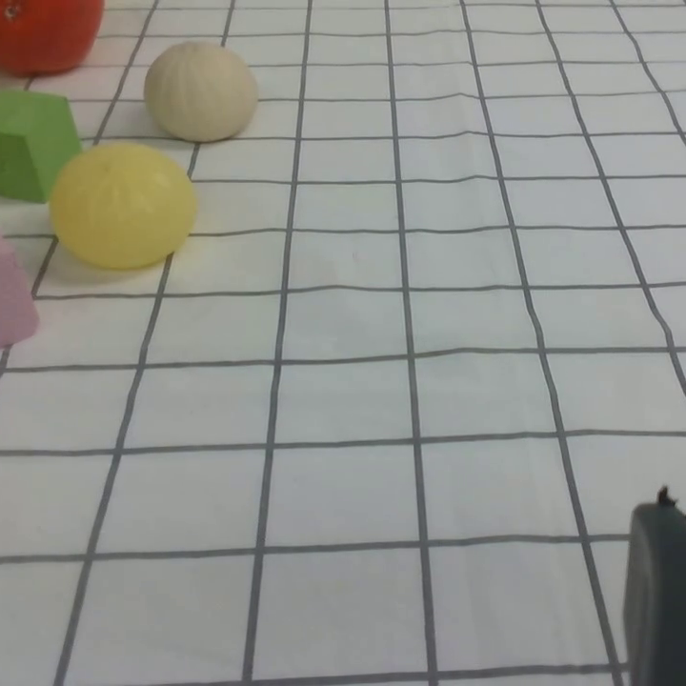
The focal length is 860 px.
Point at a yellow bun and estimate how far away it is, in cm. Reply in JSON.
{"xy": [125, 191], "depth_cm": 32.6}
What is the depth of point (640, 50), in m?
0.498
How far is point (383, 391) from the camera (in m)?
0.298
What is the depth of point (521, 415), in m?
0.291
